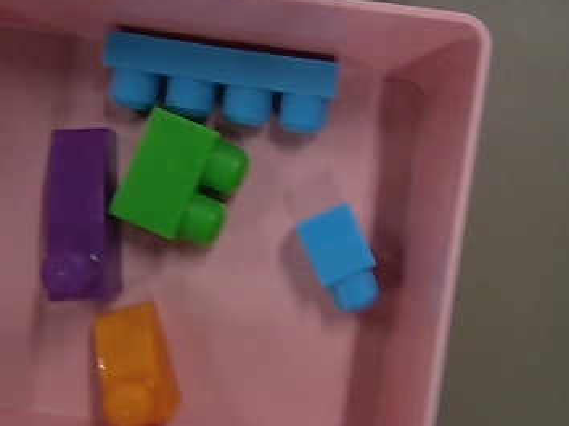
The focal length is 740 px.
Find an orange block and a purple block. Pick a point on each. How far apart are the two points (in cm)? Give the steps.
Orange block: pixel (132, 364), depth ≈ 39.7 cm
Purple block: pixel (82, 240), depth ≈ 38.8 cm
Gap across the image ≈ 7.1 cm
Depth gap = 39.7 − 38.8 = 0.9 cm
Distance = √(gap across the image² + depth gap²) = √(7.1² + 0.9²) = 7.2 cm
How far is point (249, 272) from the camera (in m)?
0.430
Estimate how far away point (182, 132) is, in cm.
40.1
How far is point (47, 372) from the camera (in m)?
0.430
